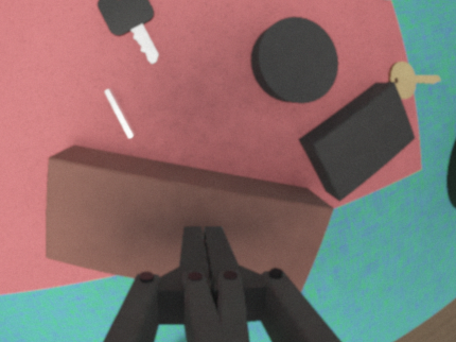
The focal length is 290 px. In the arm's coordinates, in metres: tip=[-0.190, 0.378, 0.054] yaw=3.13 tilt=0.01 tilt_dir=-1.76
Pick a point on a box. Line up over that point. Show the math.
Box: at (358, 139)
Spot straight below the gripper: (200, 230)
Gap right in the image ≈ 0.092 m
Gap up in the image ≈ 0.044 m
Image right, in the arm's axes = (cos(yaw), sin(yaw)) = (cos(3.13), sin(3.13)) = (-1.000, 0.012)
Image up, in the arm's axes = (-sin(yaw), cos(yaw)) = (-0.012, -1.000)
Move = gap right × image right + gap up × image up = 0.092 × (-1.000, 0.012) + 0.044 × (-0.012, -1.000) = (-0.093, -0.043) m
Goal = tip + move = (-0.190, 0.378) + (-0.093, -0.043) = (-0.283, 0.335) m
Length of the move = √((-0.093)² + (-0.043)²) = 0.102 m
Lined up already (within 0.02 m)? 0.102 ≥ 0.02, so no
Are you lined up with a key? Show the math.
Key: at (128, 15)
Spot straight below the gripper: (200, 230)
Gap right in the image ≈ -0.040 m
Gap up in the image ≈ 0.111 m
Image right, in the arm's axes = (cos(yaw), sin(yaw)) = (cos(3.13), sin(3.13)) = (-1.000, 0.012)
Image up, in the arm's axes = (-sin(yaw), cos(yaw)) = (-0.012, -1.000)
Move = gap right × image right + gap up × image up = -0.040 × (-1.000, 0.012) + 0.111 × (-0.012, -1.000) = (0.039, -0.111) m
Goal = tip + move = (-0.190, 0.378) + (0.039, -0.111) = (-0.151, 0.267) m
Length of the move = √(0.039² + (-0.111)²) = 0.118 m
Lined up (within 0.02 m)? 0.118 ≥ 0.02, so no
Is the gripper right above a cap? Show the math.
Cap: at (295, 61)
Spot straight below the gripper: (200, 230)
Gap right in the image ≈ 0.050 m
Gap up in the image ≈ 0.085 m
Image right, in the arm's axes = (cos(yaw), sin(yaw)) = (cos(3.13), sin(3.13)) = (-1.000, 0.012)
Image up, in the arm's axes = (-sin(yaw), cos(yaw)) = (-0.012, -1.000)
Move = gap right × image right + gap up × image up = 0.050 × (-1.000, 0.012) + 0.085 × (-0.012, -1.000) = (-0.051, -0.084) m
Goal = tip + move = (-0.190, 0.378) + (-0.051, -0.084) = (-0.241, 0.294) m
Length of the move = √((-0.051)² + (-0.084)²) = 0.098 m
Lined up (within 0.02 m)? 0.098 ≥ 0.02, so no
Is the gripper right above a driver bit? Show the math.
Driver bit: at (119, 113)
Spot straight below the gripper: (200, 230)
Gap right in the image ≈ -0.045 m
Gap up in the image ≈ 0.054 m
Image right, in the arm's axes = (cos(yaw), sin(yaw)) = (cos(3.13), sin(3.13)) = (-1.000, 0.012)
Image up, in the arm's axes = (-sin(yaw), cos(yaw)) = (-0.012, -1.000)
Move = gap right × image right + gap up × image up = -0.045 × (-1.000, 0.012) + 0.054 × (-0.012, -1.000) = (0.044, -0.055) m
Goal = tip + move = (-0.190, 0.378) + (0.044, -0.055) = (-0.146, 0.323) m
Length of the move = √(0.044² + (-0.055)²) = 0.070 m
Lined up (within 0.02 m)? 0.070 ≥ 0.02, so no
